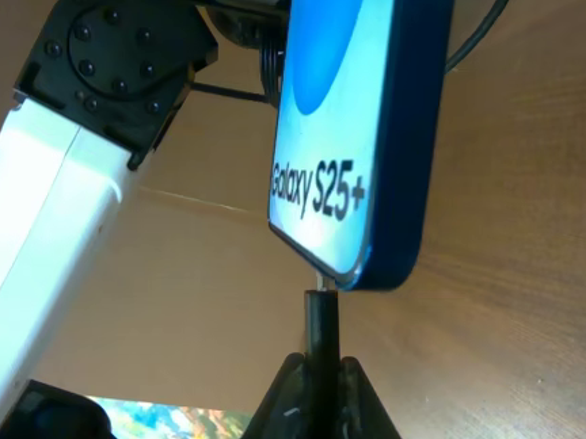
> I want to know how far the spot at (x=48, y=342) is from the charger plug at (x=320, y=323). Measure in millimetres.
Straight line: 209 millimetres.
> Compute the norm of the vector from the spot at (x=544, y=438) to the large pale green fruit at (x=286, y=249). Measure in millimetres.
No large pale green fruit in view, so I can't say.
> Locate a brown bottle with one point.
I can't tell, because I don't see any brown bottle.
